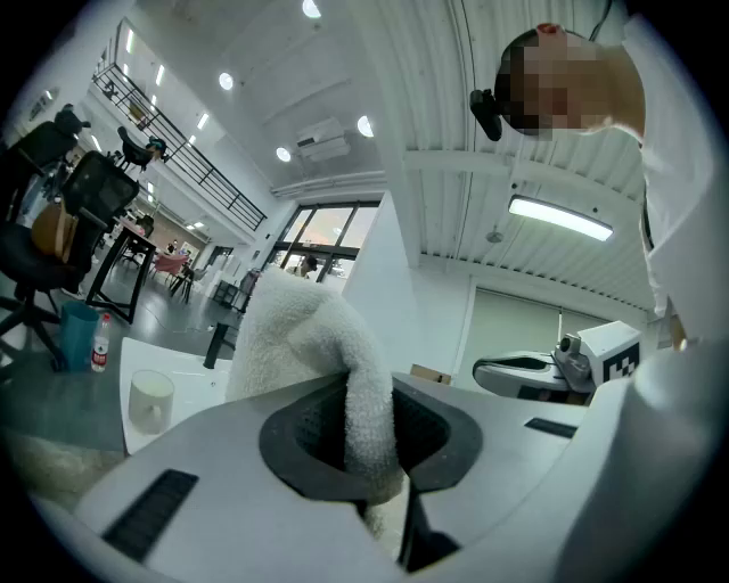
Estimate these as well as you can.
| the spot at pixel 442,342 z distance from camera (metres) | 2.79 |
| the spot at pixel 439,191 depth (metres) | 1.95 |
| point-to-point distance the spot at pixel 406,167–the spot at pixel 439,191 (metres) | 0.62 |
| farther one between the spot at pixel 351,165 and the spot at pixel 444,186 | spot at pixel 351,165 |
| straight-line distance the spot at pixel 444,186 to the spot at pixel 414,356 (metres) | 2.67 |
